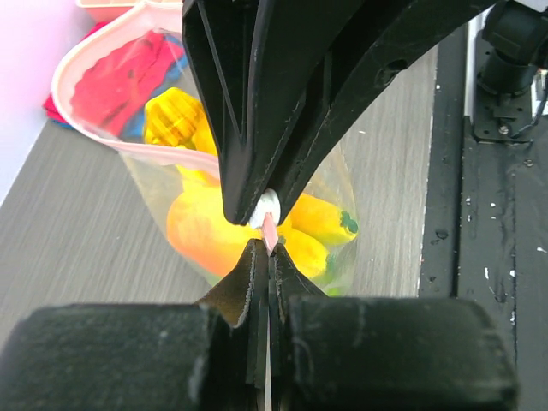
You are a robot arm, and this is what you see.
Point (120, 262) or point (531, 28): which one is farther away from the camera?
I'd go with point (120, 262).
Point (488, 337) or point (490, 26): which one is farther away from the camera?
I'd go with point (490, 26).
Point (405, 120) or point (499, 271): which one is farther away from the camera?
I'd go with point (405, 120).
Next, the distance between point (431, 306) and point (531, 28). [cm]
Around 46.4 cm, point to point.
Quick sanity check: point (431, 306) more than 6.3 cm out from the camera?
No
